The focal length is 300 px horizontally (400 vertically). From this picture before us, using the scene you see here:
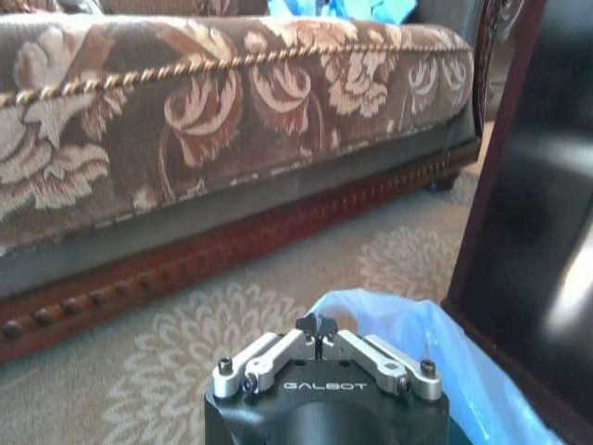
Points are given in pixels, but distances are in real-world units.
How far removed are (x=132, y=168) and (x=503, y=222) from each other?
64.9 centimetres

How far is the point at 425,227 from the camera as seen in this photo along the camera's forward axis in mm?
1068

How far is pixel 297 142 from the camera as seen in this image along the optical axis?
61.8 centimetres

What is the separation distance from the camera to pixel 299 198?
79.4 centimetres

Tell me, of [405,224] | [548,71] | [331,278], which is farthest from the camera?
[405,224]

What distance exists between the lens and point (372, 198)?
0.96 metres

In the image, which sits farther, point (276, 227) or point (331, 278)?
point (331, 278)

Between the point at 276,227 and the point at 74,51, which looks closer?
the point at 74,51

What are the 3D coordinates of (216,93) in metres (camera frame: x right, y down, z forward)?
(-0.143, -0.167, 0.508)

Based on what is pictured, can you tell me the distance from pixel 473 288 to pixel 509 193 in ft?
0.55

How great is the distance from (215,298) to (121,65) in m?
0.45

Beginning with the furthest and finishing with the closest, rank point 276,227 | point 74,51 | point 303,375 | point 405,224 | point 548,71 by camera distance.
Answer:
point 405,224 > point 276,227 > point 548,71 > point 74,51 > point 303,375

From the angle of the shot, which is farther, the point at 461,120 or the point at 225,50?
the point at 461,120

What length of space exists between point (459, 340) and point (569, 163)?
0.41 meters

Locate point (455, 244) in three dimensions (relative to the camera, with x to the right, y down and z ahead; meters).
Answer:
(0.513, 0.048, 1.002)

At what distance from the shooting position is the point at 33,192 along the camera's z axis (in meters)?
0.40

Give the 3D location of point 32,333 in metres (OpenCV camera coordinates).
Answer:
(-0.463, 0.140, 0.517)

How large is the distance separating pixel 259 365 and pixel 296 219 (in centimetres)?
66.0

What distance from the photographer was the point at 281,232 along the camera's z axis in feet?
2.52

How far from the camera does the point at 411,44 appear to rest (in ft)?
2.57

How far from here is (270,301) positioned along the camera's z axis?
2.514 feet

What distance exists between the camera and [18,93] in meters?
0.38

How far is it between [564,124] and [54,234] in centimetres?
78.2
